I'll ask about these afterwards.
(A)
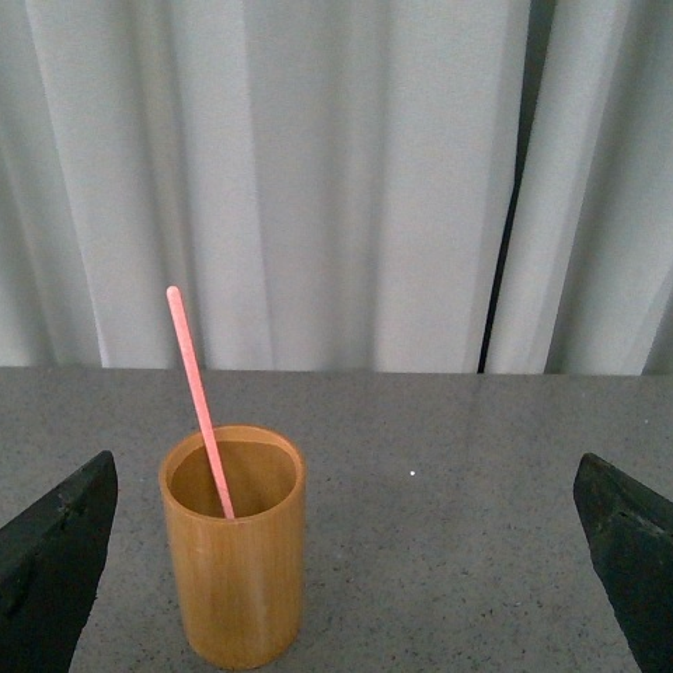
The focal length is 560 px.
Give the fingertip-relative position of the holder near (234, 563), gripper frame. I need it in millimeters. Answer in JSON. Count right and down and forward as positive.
{"right_mm": -37, "down_mm": 173, "forward_mm": 117}
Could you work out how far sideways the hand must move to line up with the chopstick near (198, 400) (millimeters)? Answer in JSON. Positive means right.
{"right_mm": -63}
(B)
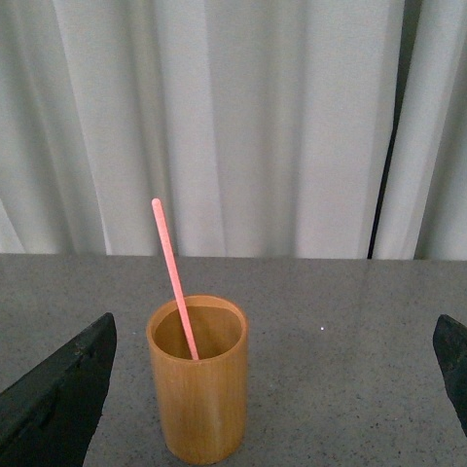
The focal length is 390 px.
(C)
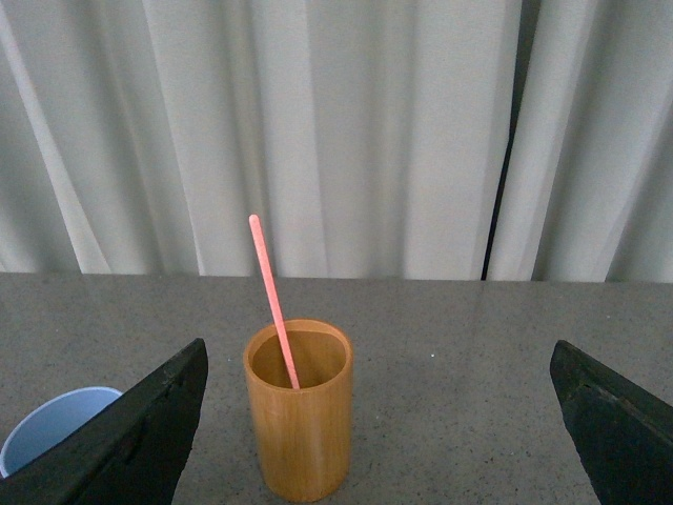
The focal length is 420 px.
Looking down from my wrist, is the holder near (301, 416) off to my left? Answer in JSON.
{"estimate": true}
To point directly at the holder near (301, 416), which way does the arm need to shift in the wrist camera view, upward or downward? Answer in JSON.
{"estimate": "down"}
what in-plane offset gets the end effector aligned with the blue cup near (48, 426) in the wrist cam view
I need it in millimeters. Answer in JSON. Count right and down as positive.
{"right_mm": -216, "down_mm": 183}
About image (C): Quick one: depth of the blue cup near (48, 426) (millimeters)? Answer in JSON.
{"estimate_mm": 297}
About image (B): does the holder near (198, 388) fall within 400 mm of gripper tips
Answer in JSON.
{"estimate": true}
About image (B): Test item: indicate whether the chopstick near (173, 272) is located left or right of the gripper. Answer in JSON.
{"estimate": "left"}
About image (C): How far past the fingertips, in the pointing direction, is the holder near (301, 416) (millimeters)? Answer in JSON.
{"estimate_mm": 118}
